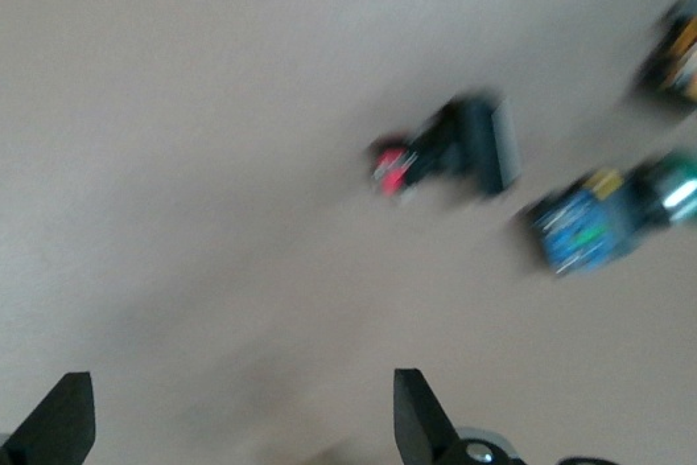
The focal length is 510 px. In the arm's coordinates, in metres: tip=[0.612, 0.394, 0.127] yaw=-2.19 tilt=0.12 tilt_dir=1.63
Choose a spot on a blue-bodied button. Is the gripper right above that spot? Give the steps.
Blue-bodied button: at (592, 229)
Where the gripper would land: (277, 255)
Gap right in the picture: about 0.157 m
Gap up in the picture: about 0.023 m
Picture right, in the arm's axes = (cos(yaw), sin(yaw)) = (cos(-2.19), sin(-2.19)) = (-0.580, -0.814)
Picture up, in the arm's axes = (-sin(yaw), cos(yaw)) = (0.814, -0.580)
Move = gap right * picture right + gap up * picture up = 0.157 * (-0.580, -0.814) + 0.023 * (0.814, -0.580) = (-0.072, -0.141) m
Goal = tip + move = (0.612, 0.394) + (-0.072, -0.141) = (0.540, 0.253) m
Distance to move = sqrt((-0.072)^2 + (-0.141)^2) = 0.158 m
Lined up (within 0.02 m)? 0.158 >= 0.02, so no
